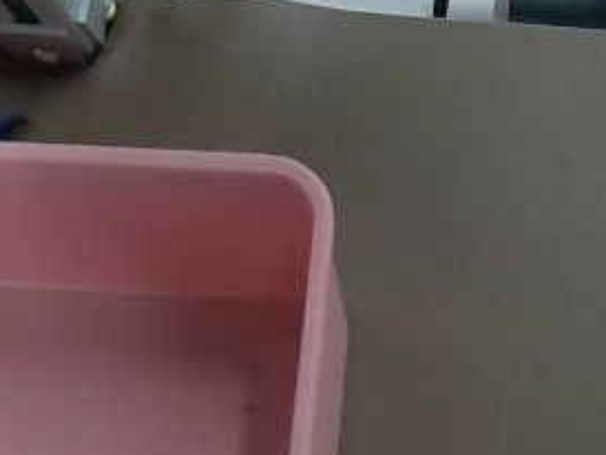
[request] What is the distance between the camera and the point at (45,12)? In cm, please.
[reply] ~33.2 centimetres
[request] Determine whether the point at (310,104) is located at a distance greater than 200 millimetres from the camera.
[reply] yep
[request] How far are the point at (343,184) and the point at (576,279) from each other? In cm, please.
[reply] ~8.1 centimetres
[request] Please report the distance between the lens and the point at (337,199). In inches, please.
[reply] ~13.1 inches
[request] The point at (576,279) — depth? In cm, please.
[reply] ~31.2 centimetres
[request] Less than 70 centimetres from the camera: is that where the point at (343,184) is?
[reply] yep
